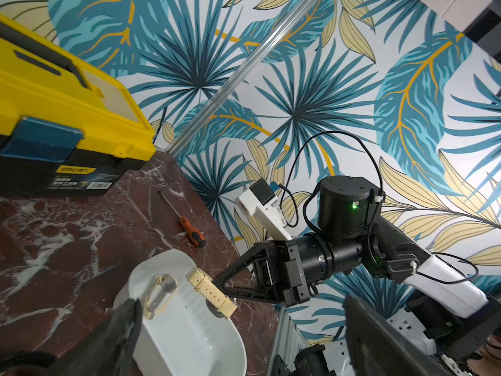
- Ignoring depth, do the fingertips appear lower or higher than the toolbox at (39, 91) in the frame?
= lower
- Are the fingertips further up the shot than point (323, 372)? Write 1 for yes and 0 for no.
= 1
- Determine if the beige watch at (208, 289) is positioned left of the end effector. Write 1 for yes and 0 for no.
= 1
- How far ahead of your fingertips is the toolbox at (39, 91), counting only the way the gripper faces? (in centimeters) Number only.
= 19.1
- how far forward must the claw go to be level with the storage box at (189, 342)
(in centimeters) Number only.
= 16.4
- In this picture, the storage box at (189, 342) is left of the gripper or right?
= left
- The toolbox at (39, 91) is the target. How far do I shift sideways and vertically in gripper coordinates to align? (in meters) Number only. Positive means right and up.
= -0.225, 0.072
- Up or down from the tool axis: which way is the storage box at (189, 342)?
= down
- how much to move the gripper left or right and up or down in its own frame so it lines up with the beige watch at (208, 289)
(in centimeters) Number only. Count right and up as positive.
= -3.6, -10.7
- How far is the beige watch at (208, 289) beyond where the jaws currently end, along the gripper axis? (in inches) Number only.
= 3.7
